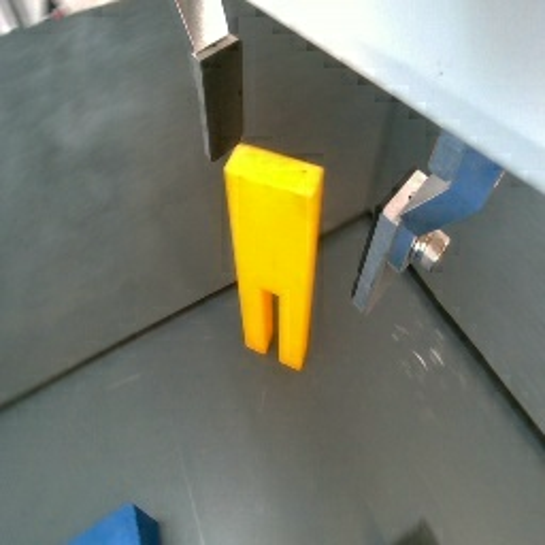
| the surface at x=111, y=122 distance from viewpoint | 28.3 centimeters. |
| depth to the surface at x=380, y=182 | 36.2 centimeters. |
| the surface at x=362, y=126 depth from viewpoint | 35.3 centimeters. |
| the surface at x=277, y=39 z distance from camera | 31.8 centimeters. |
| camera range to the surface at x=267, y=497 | 24.4 centimeters. |
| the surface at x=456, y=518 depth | 23.3 centimeters. |
